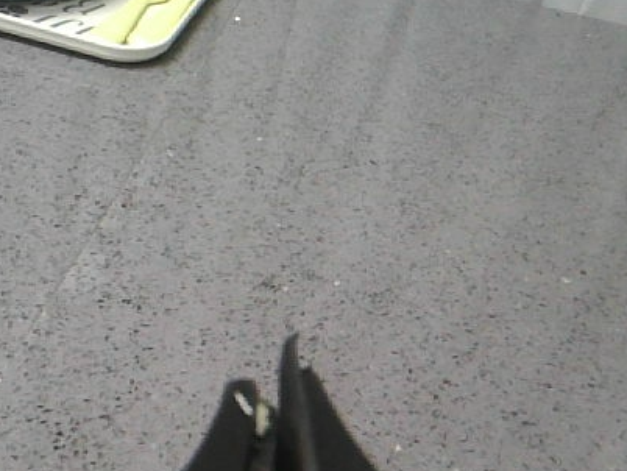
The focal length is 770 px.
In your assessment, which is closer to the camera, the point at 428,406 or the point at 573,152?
the point at 428,406

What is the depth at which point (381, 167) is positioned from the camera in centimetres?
44.5

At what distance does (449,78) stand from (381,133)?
0.383ft

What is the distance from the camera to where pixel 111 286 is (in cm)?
32.0

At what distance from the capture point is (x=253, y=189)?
39.9 cm

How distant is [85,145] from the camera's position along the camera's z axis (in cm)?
39.5

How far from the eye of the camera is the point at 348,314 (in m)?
0.340

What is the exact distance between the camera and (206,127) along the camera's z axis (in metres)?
0.438

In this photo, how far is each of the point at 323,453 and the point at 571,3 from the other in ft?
2.408

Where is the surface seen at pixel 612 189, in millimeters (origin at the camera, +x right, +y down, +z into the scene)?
(180, -28, 480)

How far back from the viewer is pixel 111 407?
0.272 metres

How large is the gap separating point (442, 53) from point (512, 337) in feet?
1.009

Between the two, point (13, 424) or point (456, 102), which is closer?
point (13, 424)

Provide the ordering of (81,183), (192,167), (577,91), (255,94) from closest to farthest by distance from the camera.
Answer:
1. (81,183)
2. (192,167)
3. (255,94)
4. (577,91)

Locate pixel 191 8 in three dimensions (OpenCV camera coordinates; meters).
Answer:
(-0.086, -0.159, 0.532)

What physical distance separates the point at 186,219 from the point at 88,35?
18.9cm

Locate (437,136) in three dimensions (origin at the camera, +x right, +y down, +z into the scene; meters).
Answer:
(0.077, -0.062, 0.488)

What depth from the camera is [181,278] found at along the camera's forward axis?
0.334 metres

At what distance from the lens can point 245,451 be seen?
0.090 metres

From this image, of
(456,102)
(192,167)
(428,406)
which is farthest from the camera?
(456,102)

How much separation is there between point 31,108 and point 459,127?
0.872 ft

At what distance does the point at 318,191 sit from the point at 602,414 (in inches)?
6.80

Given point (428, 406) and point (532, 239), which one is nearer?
point (428, 406)
